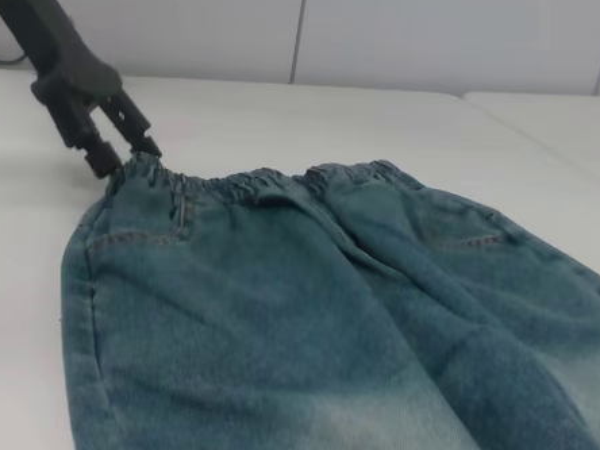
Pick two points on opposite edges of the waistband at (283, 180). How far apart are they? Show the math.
Physical span ~ 23.5 cm
Endpoints: (114, 175), (422, 185)
Span in the image = sqrt((422 - 114)**2 + (185 - 175)**2) = 308 px
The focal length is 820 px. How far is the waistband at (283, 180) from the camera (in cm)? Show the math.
Distance = focal length * physical span / span in the image = 820 * 23.5 / 308 = 62.6 cm
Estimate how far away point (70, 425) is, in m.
0.366
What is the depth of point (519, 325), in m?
0.477
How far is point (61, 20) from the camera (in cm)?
56.1
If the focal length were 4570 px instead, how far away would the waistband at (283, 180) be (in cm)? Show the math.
Distance = focal length * physical span / span in the image = 4570 * 23.5 / 308 = 348.7 cm
